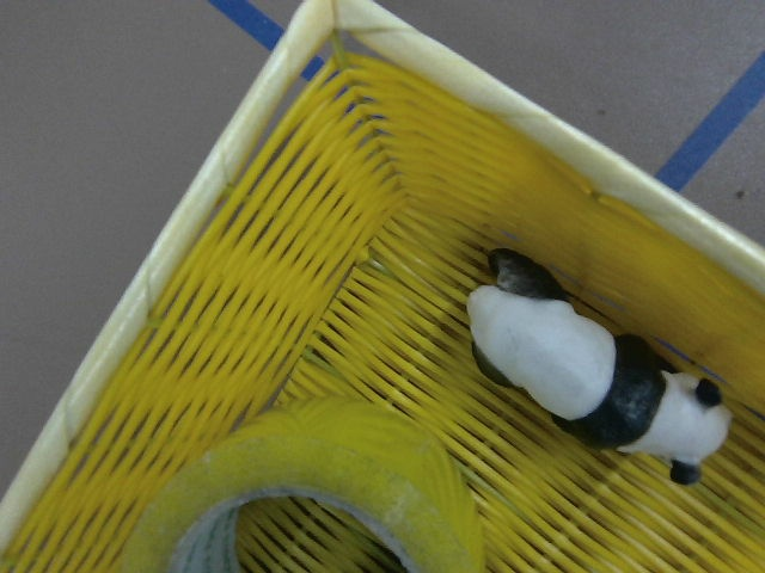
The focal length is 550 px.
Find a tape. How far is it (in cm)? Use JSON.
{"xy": [349, 454], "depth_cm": 15.6}
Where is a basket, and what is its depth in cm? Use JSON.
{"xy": [317, 262], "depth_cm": 19.8}
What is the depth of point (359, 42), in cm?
15.7
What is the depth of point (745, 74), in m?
0.191
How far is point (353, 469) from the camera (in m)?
0.155
